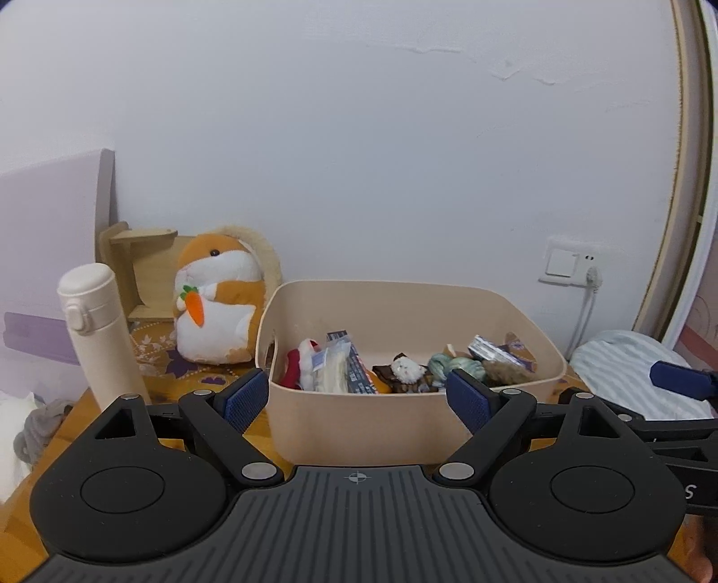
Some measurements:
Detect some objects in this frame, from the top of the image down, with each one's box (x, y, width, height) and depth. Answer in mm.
1. small wooden shelf: [98, 222, 94, 100]; 478 mm
2. orange white plush toy: [175, 226, 106, 138]; 376 mm
3. white wall socket: [538, 241, 66, 46]; 571 mm
4. white thermos bottle: [57, 263, 93, 147]; 220 mm
5. beige plastic storage bin: [257, 281, 309, 186]; 442 mm
6. gray cloth: [570, 331, 143, 90]; 457 mm
7. silver snack packet: [468, 335, 57, 33]; 334 mm
8. clear plastic bag: [312, 337, 39, 57]; 336 mm
9. red white plush toy: [279, 339, 40, 52]; 359 mm

